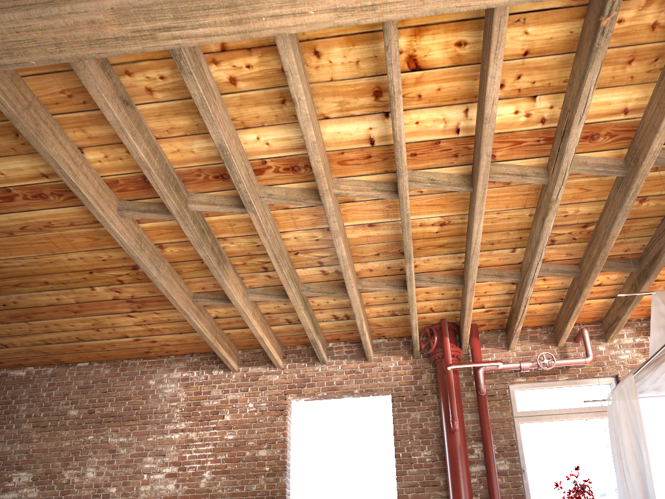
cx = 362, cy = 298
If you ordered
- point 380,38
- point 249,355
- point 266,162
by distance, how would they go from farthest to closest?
point 249,355, point 266,162, point 380,38

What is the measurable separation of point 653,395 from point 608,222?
176cm

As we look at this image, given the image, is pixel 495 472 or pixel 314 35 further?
pixel 495 472

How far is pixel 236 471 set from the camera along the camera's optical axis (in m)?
6.85

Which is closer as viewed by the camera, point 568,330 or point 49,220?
point 49,220

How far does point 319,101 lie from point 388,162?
0.78m

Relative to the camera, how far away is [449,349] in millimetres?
6695

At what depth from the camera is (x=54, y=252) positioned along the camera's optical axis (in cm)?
531

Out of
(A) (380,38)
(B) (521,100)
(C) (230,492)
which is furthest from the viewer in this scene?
(C) (230,492)

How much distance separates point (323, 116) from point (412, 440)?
4155mm

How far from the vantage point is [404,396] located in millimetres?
6994

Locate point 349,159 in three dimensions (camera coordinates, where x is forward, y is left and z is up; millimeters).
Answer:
(4337, 95, 1056)

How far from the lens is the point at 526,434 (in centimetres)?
673

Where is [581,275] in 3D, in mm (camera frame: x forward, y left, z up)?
(5789, -2228, 235)

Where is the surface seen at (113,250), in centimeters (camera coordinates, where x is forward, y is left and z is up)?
(532, 230, 45)

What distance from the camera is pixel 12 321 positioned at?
654cm

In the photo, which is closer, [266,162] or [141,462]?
[266,162]

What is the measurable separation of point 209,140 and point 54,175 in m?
1.30

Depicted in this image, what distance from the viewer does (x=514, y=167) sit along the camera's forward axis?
443 centimetres

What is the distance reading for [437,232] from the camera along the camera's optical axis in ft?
17.2

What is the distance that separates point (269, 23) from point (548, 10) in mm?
1644

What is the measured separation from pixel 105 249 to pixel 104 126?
1635 millimetres

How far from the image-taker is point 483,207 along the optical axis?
4.49 meters
